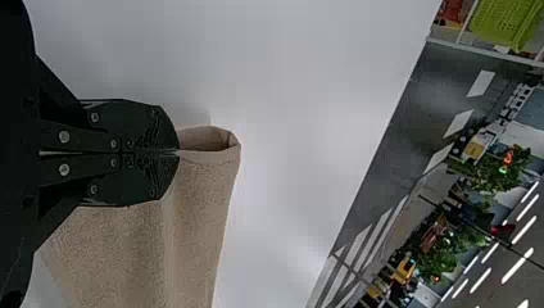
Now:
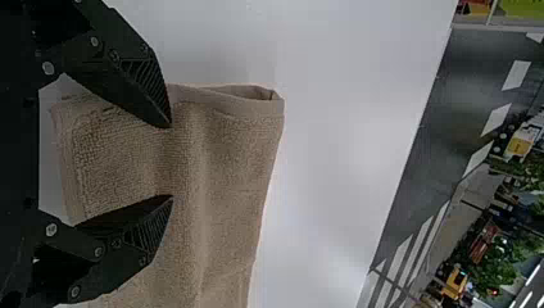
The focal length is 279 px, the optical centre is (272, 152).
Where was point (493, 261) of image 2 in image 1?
[439, 251]
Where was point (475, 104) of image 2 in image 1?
[442, 107]
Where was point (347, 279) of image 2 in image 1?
[306, 266]
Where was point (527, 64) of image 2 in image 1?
[492, 75]
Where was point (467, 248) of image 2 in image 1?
[419, 238]
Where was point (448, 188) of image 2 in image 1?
[409, 183]
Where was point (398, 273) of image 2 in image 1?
[354, 259]
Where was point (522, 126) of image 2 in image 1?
[480, 131]
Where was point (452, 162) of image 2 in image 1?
[415, 159]
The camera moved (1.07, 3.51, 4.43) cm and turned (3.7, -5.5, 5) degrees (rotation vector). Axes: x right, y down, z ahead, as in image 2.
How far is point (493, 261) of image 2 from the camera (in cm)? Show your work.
Match in image 1: (439, 251)
Lens distortion: small
With the camera's turn undone = (439, 251) rotated by (-3.7, 5.5, -5) degrees = (492, 262)
Parallax in x = 492 - 493 = -1 px, too small to triangulate
Estimated depth ≈ 920.6 cm
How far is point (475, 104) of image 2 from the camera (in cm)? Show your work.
Match in image 1: (442, 107)
Lens distortion: small
With the camera's turn undone = (442, 107) rotated by (-3.7, 5.5, -5) degrees = (475, 106)
Parallax in y = 106 - 104 = 2 px, too small to triangulate
Estimated depth ≈ 427.6 cm
